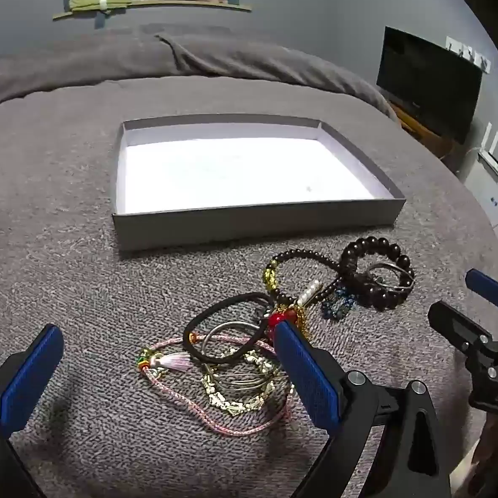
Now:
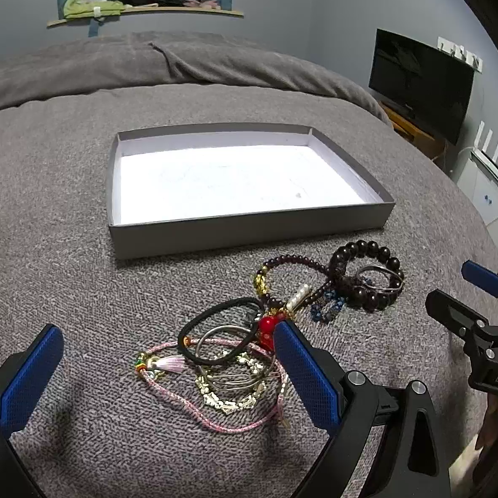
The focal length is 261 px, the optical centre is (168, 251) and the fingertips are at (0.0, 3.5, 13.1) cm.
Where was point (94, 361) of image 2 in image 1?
[94, 357]
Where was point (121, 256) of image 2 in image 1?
[125, 247]
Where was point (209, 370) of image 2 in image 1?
[215, 369]
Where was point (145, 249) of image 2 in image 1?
[150, 239]
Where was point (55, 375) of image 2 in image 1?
[54, 373]
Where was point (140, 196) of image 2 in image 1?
[146, 185]
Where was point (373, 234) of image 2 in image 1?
[383, 230]
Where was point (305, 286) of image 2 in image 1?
[315, 282]
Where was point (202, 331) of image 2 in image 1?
[208, 327]
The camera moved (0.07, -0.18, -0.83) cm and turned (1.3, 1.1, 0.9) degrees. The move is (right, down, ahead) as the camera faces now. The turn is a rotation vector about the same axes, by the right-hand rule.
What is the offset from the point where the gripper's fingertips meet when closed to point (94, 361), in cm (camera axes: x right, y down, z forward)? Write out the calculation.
In image 1: (94, 357)
Lens distortion: too large to triangulate
Depth ≈ 14.8 cm
Right of the camera ≈ -4.6 cm
Down from the camera ≈ 6.9 cm
Offset = (right, down, depth) − fingertips = (-4.6, 6.9, 14.8) − (0.0, 3.5, 13.1) = (-4.6, 3.4, 1.7) cm
Would the fingertips close on that exact spot? no
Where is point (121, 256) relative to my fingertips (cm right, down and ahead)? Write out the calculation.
In image 1: (125, 247)
Lens distortion: small
Without the rotation = (125, 247) rotated by (-1.3, -1.1, -0.9) degrees = (120, 254)
Parallax in y = 254 − 256 = -2 px, too small to triangulate
Depth ≈ 19.8 cm
Right of the camera = (x − centre x) × depth / focal length = (121 − 168) × 19.8 / 261 = -3.6 cm
Down from the camera = (y − centre y) × depth / focal length = (256 − 251) × 19.8 / 261 = 0.4 cm
Offset = (right, down, depth) − fingertips = (-3.6, 0.4, 19.8) − (0.0, 3.5, 13.1) = (-3.6, -3.1, 6.7) cm
Would the fingertips close on that exact spot? no
